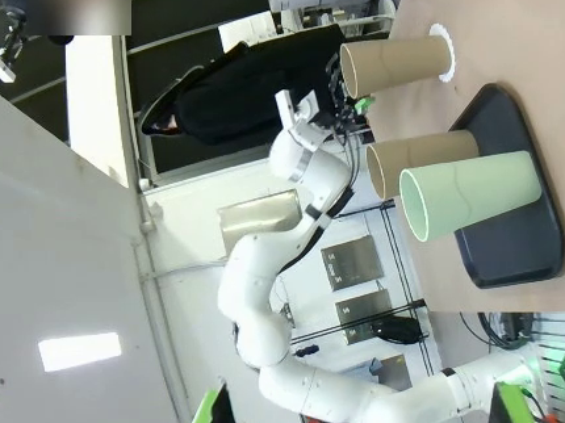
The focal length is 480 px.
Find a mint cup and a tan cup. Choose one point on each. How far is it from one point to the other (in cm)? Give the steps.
Mint cup: pixel (447, 197), depth ≈ 51.1 cm
Tan cup: pixel (389, 158), depth ≈ 65.4 cm
Difference across the image ≈ 9.0 cm
Depth difference = 65.4 − 51.1 = 14.3 cm
Distance = √(difference across the image² + depth difference²) = √(9.0² + 14.3²) = 16.9 cm
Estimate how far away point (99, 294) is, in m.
2.919
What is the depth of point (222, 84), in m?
2.319
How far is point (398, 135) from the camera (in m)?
1.060
